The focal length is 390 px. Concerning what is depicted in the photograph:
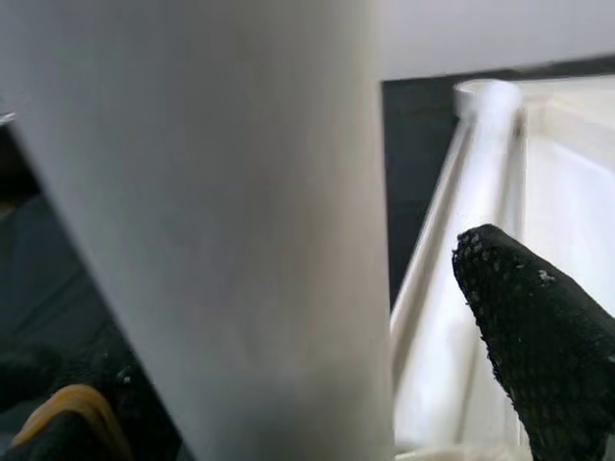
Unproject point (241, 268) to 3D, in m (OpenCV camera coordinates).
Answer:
(-0.010, 0.006, 0.058)

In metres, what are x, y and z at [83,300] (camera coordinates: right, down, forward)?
(-0.190, 0.062, 0.327)

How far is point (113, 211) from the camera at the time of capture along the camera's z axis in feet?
0.172

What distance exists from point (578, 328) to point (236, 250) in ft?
0.180

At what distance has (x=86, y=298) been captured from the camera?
329mm

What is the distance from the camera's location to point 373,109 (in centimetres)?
6.1

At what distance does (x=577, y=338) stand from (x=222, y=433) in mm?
59

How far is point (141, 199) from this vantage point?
5.1 cm

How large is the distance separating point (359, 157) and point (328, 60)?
15 millimetres

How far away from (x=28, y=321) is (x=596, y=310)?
1.243 ft

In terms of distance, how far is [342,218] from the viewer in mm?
62

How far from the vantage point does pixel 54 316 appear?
316mm

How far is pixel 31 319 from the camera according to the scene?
1.039ft

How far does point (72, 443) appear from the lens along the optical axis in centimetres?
5.5

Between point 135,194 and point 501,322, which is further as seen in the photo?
point 501,322

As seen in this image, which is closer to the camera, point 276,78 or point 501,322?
point 276,78

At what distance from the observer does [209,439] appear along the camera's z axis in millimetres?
65

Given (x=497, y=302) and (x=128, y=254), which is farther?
(x=497, y=302)

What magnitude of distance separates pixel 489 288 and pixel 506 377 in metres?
0.018

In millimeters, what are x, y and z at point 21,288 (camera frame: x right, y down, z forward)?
(-261, 56, 353)

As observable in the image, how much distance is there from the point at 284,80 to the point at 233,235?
0.022 metres
